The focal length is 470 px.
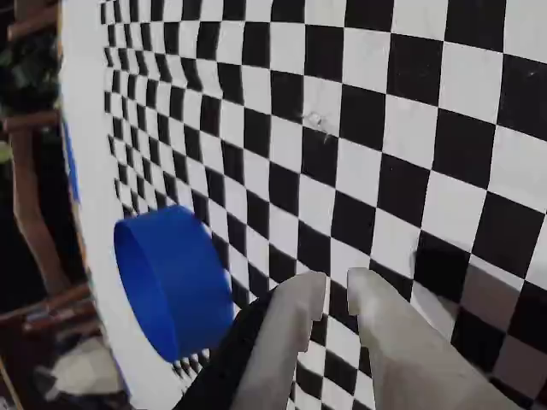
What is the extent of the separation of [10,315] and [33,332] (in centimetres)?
16.4

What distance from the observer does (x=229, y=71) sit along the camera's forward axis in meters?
0.207

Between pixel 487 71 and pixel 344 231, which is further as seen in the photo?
pixel 344 231

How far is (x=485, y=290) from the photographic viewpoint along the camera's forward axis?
0.442 ft

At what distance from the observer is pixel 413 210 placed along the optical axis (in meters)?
0.150

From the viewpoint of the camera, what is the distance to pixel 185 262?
0.841 feet

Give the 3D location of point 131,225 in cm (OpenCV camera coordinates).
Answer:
(-10.5, 1.4, 26.3)

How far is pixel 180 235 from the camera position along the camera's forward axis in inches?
10.45

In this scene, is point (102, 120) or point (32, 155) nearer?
point (102, 120)

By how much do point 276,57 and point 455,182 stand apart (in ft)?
0.295

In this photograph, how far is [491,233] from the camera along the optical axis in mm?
129

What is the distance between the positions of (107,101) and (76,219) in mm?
302

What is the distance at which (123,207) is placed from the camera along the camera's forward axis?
1.297 ft

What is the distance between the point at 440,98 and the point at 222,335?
0.203m

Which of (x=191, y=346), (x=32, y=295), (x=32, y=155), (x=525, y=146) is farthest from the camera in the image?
(x=32, y=295)

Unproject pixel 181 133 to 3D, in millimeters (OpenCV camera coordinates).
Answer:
(-73, -39, 262)

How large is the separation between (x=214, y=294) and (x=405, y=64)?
0.588ft

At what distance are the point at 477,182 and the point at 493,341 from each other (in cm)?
5.3

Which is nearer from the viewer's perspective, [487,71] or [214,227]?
[487,71]

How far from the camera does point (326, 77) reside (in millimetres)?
164

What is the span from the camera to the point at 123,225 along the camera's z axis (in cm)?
29.5

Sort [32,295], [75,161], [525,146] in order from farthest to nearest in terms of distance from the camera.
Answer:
[32,295] → [75,161] → [525,146]

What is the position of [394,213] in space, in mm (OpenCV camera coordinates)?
(29, 4, 156)
